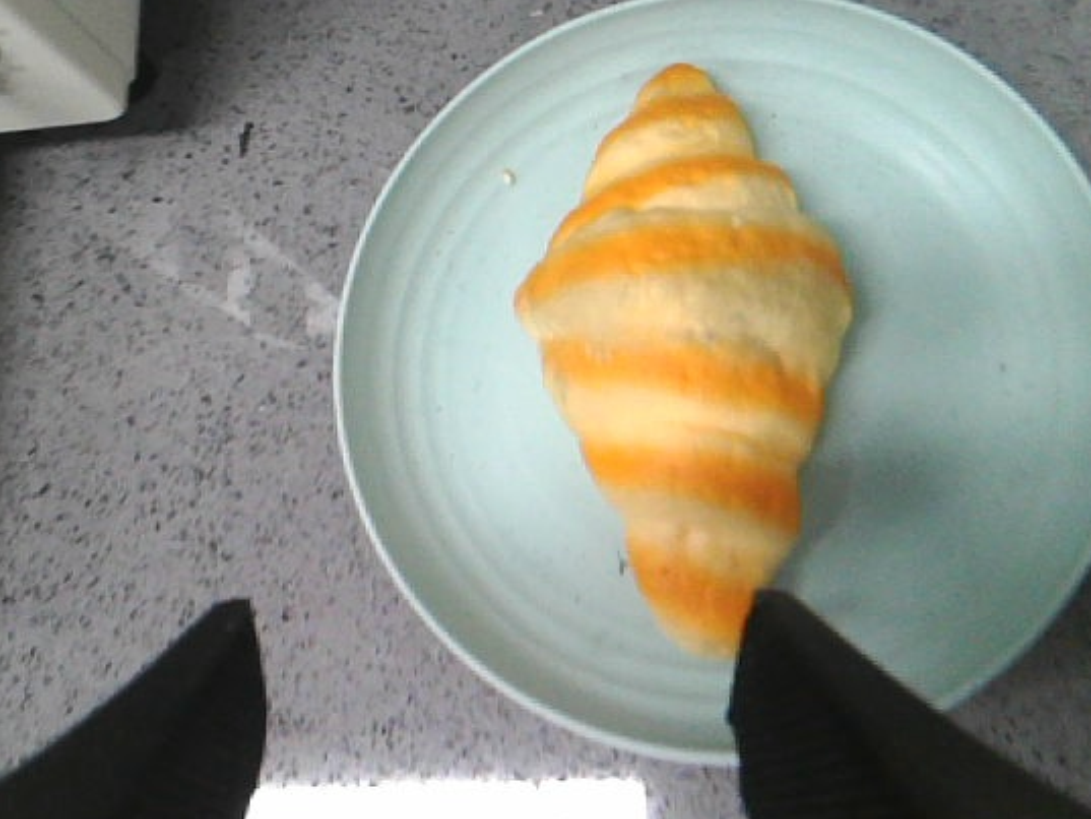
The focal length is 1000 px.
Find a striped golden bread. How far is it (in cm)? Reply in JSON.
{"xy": [687, 299], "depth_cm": 23.5}
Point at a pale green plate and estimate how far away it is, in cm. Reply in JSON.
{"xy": [966, 476], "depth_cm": 25.9}
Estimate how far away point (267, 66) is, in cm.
32.9
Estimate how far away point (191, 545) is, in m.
0.299
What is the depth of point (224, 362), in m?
0.309
